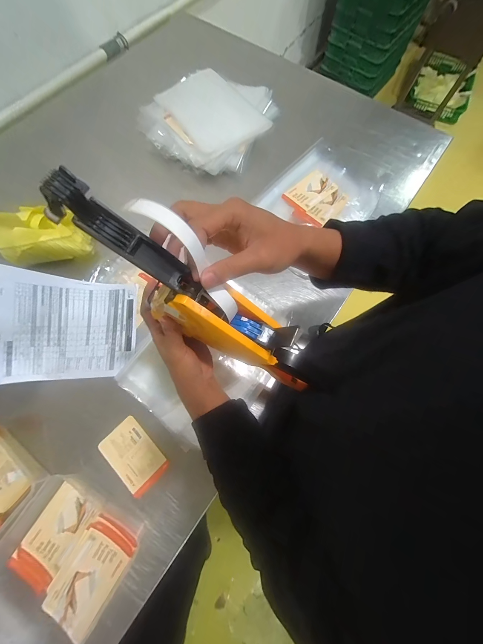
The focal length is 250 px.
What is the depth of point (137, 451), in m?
0.486
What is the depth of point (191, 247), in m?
0.216
